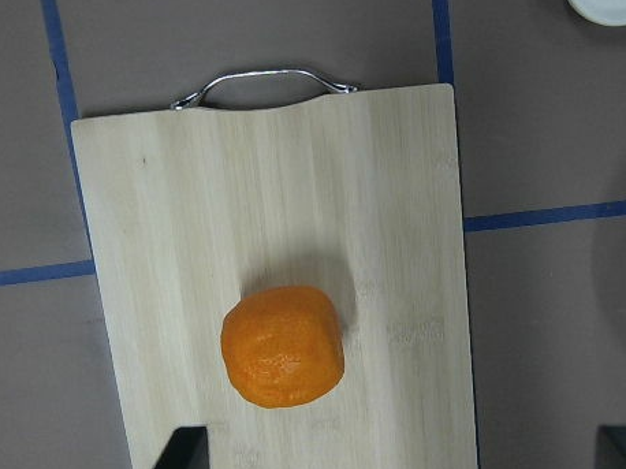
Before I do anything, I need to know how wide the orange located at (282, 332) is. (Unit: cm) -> 7.0 cm.
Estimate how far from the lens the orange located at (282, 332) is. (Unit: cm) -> 35.8 cm.
